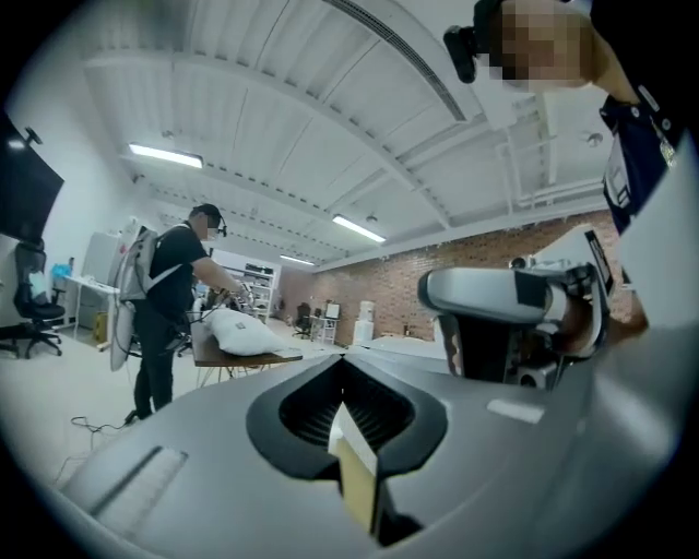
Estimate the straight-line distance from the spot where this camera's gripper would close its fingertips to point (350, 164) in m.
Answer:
2.402

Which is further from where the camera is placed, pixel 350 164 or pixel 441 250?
pixel 441 250

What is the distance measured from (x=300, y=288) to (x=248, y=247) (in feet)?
6.212

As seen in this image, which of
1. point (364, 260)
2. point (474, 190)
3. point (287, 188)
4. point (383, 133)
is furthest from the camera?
point (364, 260)

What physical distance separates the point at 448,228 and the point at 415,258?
845 millimetres

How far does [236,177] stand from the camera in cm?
216.2

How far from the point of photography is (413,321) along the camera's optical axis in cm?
290.2

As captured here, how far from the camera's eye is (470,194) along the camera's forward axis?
2.001 meters

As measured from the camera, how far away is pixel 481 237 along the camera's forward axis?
86.07 inches

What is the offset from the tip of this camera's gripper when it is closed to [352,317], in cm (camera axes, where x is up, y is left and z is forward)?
(-92.7, -20.2, 397.5)

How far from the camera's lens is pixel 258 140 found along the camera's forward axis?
5.115 feet

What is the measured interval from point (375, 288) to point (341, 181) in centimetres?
238.6

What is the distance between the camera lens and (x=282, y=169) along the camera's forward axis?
6.816 feet

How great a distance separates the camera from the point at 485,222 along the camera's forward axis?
2.130m

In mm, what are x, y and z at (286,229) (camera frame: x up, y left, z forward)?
(1201, 1410, 3882)

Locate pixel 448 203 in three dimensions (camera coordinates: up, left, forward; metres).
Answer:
(1.229, -1.715, 2.320)

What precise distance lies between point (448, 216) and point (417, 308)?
5.835ft

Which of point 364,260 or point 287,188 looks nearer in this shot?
point 287,188

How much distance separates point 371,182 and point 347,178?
358 millimetres

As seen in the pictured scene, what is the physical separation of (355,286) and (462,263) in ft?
8.342

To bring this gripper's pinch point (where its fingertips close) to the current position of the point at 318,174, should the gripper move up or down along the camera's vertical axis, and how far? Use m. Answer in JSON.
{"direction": "up", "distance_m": 1.563}

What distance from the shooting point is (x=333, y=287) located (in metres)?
4.747

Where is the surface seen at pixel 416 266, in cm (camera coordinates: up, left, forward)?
(22.5, -143.8, 310.7)

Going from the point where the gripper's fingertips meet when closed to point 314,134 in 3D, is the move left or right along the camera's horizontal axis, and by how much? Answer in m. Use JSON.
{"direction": "left", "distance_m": 0.348}

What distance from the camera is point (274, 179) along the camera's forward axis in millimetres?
2278

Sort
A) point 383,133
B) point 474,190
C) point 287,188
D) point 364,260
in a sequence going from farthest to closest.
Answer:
point 364,260, point 287,188, point 474,190, point 383,133

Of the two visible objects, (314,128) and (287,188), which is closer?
(314,128)
